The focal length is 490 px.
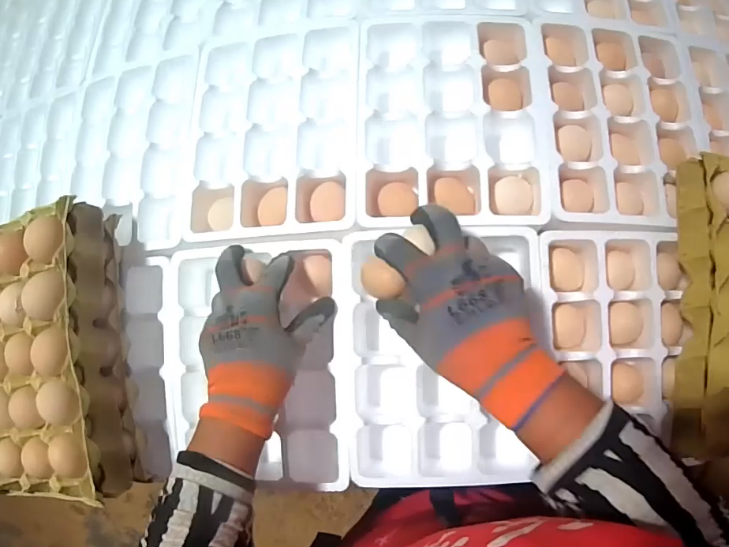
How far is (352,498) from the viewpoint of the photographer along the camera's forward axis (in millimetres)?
1291

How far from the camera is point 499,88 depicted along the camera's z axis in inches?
18.86

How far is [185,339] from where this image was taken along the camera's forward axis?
47.9 cm

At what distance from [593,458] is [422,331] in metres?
0.15

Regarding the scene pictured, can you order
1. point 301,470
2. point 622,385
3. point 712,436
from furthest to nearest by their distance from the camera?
point 301,470 → point 622,385 → point 712,436

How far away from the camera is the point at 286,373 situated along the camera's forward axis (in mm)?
389

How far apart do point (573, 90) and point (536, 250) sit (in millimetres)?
214

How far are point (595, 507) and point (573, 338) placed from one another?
0.22 meters

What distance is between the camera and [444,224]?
354 mm

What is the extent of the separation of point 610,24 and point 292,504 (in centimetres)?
138.5

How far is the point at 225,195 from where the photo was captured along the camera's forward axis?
50.0 cm

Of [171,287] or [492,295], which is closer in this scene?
[492,295]

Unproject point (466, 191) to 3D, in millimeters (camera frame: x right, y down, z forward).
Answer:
(103, -85, 490)

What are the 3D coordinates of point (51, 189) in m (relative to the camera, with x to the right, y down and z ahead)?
(-0.422, -0.127, 0.550)

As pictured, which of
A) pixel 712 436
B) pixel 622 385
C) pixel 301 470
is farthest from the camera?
pixel 301 470

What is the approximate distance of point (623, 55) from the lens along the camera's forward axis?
472 millimetres

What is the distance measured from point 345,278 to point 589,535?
309mm

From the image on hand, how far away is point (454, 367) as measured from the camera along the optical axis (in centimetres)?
33.3

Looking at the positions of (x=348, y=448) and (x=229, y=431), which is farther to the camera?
(x=348, y=448)

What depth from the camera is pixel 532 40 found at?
0.46 metres

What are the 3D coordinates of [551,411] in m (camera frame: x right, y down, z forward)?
(0.123, 0.090, 0.294)

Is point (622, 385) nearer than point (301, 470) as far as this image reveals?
Yes

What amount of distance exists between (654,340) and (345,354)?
0.30 metres
